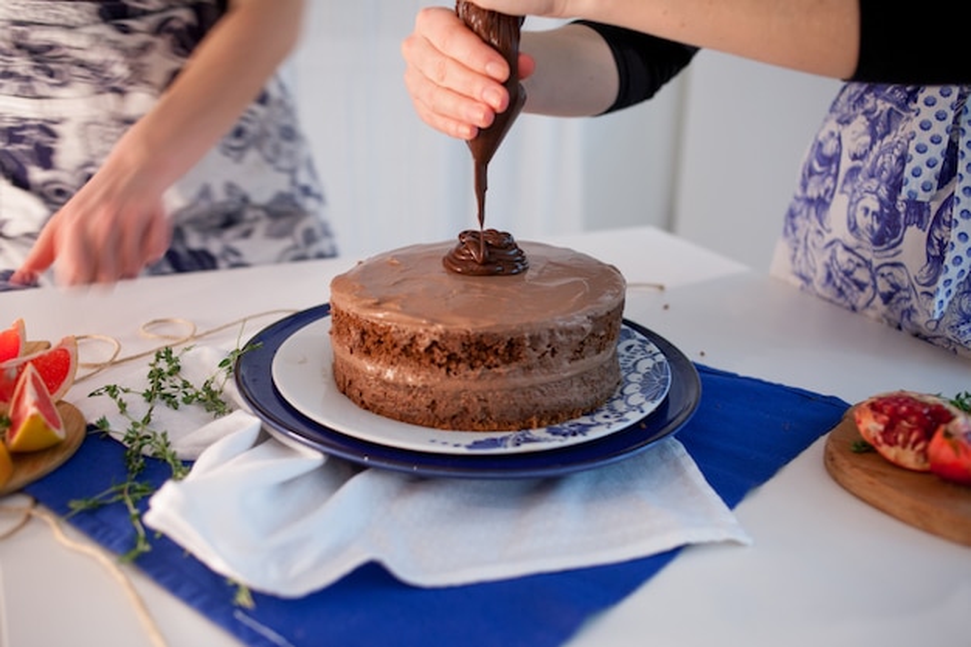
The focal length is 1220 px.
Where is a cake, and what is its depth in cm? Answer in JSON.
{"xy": [476, 339], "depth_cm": 76.9}
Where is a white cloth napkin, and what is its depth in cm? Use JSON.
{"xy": [424, 518], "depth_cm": 71.3}
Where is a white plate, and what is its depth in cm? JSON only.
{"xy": [368, 425], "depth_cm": 76.5}
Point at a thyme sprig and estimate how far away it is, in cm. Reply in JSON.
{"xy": [151, 436], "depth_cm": 77.1}
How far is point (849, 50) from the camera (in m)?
0.743
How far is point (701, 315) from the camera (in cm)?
103.9
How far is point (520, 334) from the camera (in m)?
0.774
